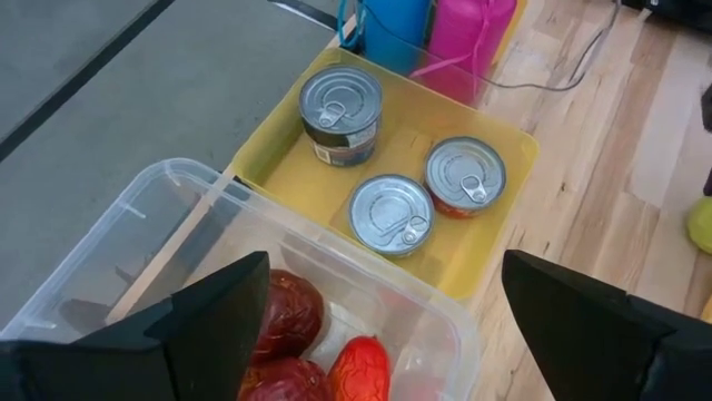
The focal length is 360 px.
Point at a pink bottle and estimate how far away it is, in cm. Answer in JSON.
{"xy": [473, 21], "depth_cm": 32.9}
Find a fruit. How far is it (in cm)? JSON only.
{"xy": [359, 374], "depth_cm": 27.9}
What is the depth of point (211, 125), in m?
1.49
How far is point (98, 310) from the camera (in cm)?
27.3
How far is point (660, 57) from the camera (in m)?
0.48
